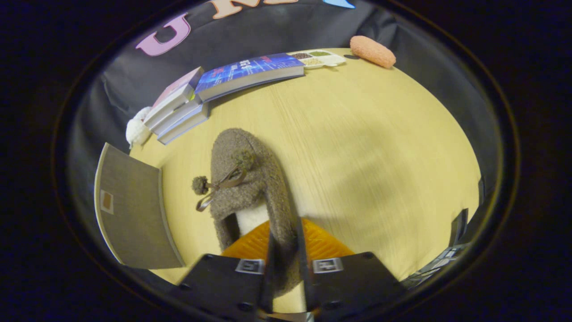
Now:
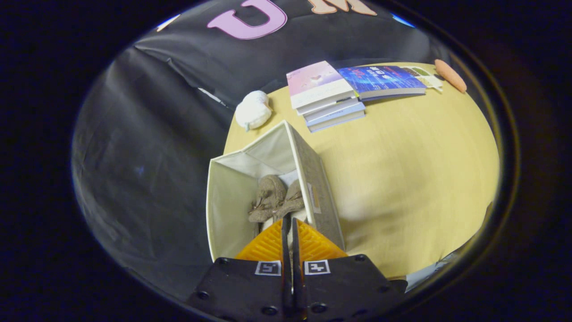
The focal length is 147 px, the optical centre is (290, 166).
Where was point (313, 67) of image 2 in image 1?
[186, 75]
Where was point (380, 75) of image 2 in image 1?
[241, 67]
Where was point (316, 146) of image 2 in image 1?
[162, 159]
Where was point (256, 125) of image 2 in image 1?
[139, 142]
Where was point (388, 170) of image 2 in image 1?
hidden
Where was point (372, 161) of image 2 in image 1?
[194, 170]
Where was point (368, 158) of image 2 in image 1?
[192, 167]
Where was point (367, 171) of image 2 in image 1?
[188, 182]
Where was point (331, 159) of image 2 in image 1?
[168, 172]
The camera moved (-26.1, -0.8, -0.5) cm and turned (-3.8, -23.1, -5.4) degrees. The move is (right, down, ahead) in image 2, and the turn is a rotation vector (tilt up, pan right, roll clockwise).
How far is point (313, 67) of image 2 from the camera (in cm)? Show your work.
Same point in image 1: (186, 75)
Lens distortion: too large to triangulate
Estimated depth ≈ 39.8 cm
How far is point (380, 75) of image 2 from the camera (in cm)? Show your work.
Same point in image 1: (241, 67)
Lens distortion: too large to triangulate
Estimated depth ≈ 30.0 cm
